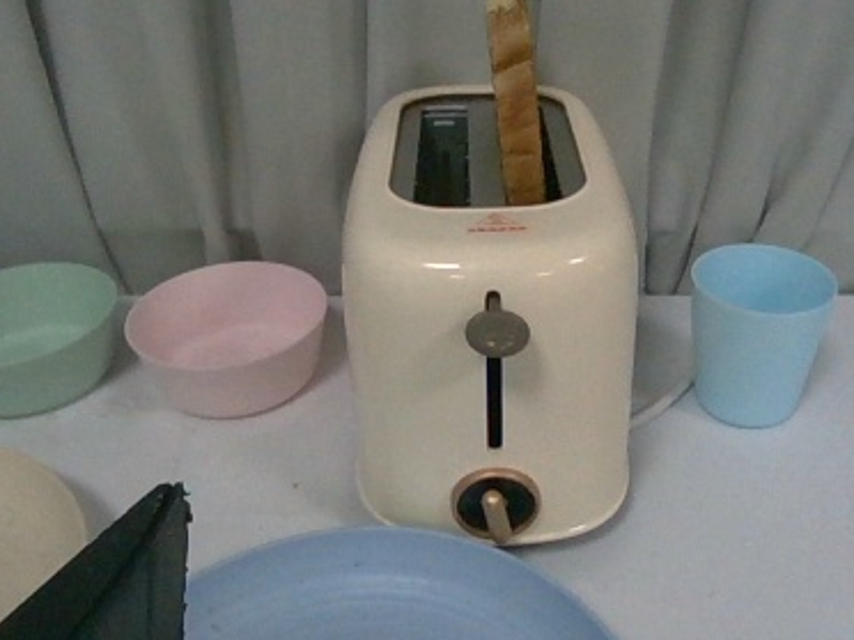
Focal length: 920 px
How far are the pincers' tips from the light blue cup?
The light blue cup sits 0.388m from the gripper's fingertips.
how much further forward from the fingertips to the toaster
Only counting the approach direction, the toaster is forward of the fingertip plane by 0.226m.
